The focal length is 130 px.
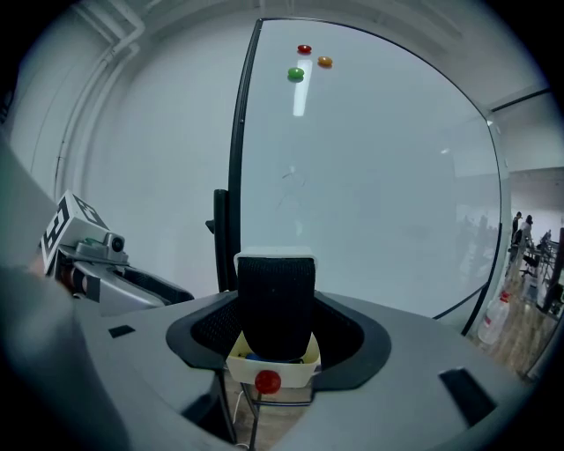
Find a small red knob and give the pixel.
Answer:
(266, 381)

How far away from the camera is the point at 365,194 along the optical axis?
7.07 inches

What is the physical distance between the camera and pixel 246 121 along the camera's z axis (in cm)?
17.7

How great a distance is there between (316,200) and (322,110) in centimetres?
15.0

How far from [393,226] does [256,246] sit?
0.740ft

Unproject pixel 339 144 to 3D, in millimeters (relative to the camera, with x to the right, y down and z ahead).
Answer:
(89, -123, 173)

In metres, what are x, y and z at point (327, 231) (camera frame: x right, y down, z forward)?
(0.068, 0.008, 0.189)

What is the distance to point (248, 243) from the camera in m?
0.20

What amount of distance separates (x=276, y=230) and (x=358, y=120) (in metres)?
0.23

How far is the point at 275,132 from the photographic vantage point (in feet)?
0.58

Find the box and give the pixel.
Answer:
(295, 371)

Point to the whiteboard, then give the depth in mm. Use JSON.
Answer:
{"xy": [370, 177], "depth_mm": 176}

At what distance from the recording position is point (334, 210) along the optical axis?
0.18m

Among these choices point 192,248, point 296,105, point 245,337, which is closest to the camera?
point 245,337

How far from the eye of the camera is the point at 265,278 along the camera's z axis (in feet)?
0.28

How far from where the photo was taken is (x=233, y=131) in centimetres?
18.0

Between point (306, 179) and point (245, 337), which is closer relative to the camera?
point (245, 337)

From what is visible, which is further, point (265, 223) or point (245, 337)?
point (265, 223)

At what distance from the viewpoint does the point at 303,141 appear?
176 millimetres

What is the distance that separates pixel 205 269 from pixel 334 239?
22.7 cm
